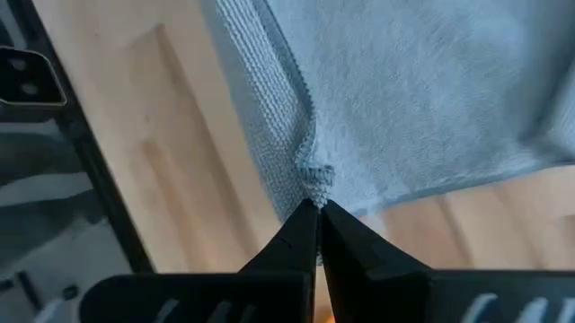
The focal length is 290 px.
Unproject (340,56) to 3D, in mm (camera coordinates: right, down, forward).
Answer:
(29, -64, 175)

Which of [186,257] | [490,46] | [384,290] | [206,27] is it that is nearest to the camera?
[384,290]

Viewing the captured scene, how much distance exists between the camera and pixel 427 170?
0.179 metres

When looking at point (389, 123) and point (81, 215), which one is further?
point (81, 215)

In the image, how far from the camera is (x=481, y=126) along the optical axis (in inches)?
6.69

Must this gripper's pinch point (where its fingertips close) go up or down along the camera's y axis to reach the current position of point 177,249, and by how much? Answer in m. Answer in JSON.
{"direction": "down", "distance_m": 0.050}

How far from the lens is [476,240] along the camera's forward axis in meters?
0.184

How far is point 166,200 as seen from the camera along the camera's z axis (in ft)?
0.724

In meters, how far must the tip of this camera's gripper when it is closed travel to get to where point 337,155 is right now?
0.075

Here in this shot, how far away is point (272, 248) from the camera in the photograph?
0.067 m

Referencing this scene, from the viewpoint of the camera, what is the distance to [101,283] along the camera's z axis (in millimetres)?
35

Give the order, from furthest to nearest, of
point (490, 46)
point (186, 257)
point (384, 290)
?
1. point (186, 257)
2. point (490, 46)
3. point (384, 290)

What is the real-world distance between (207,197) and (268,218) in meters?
0.047

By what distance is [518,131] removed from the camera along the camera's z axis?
168 mm

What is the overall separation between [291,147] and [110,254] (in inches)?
7.81

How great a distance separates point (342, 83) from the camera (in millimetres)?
177

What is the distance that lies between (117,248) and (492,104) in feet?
0.952

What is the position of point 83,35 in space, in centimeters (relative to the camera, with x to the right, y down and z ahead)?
(-15.5, -9.4, 21.2)

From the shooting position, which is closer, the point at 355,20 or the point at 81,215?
the point at 355,20

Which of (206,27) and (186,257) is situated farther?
(186,257)

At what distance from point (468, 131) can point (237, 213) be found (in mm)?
160

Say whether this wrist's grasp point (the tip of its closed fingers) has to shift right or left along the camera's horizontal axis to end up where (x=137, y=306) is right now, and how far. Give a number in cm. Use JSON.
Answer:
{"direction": "left", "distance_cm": 3.0}

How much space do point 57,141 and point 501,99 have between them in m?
0.313

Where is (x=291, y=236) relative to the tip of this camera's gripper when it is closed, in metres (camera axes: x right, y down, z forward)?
(-0.011, 0.001, -0.035)

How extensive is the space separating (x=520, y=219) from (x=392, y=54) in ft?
0.422

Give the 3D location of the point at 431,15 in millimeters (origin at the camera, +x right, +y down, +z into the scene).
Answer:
(80, -84, 165)

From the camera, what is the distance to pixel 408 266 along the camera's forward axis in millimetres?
59
